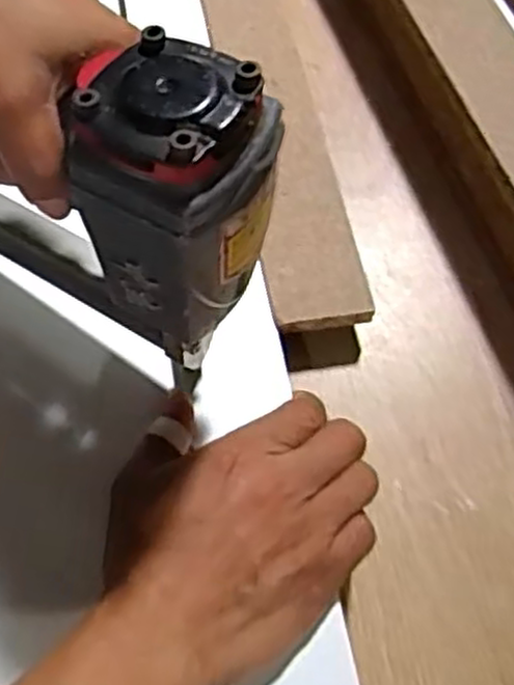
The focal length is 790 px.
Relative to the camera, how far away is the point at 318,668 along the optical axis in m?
0.335

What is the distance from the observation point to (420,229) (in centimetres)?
46.6

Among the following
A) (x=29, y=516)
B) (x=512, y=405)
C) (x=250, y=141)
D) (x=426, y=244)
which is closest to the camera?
(x=250, y=141)

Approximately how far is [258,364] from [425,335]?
0.306ft

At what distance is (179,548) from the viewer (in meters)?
0.319

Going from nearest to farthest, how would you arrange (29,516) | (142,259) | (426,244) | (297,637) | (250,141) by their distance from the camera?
1. (250,141)
2. (142,259)
3. (297,637)
4. (29,516)
5. (426,244)

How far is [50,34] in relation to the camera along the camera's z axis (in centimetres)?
25.1

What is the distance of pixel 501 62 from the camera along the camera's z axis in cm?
44.4

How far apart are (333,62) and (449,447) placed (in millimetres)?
262

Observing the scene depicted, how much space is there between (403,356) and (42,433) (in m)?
0.188

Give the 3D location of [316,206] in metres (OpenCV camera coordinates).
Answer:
(0.032, -0.076, 0.435)

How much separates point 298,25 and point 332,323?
0.772 feet

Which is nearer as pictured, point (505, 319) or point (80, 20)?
point (80, 20)

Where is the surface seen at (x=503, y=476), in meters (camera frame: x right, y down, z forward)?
(0.114, 0.061, 0.399)

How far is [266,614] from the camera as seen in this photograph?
1.051 ft

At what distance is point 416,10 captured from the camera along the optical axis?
1.501ft

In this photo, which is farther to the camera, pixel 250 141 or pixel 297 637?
pixel 297 637

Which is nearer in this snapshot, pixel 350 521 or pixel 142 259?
pixel 142 259

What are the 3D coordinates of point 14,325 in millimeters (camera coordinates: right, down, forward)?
(-129, -9, 405)

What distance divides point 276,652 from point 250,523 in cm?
5.0

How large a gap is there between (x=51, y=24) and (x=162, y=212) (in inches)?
3.22

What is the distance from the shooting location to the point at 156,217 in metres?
0.239

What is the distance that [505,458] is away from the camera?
0.402 meters
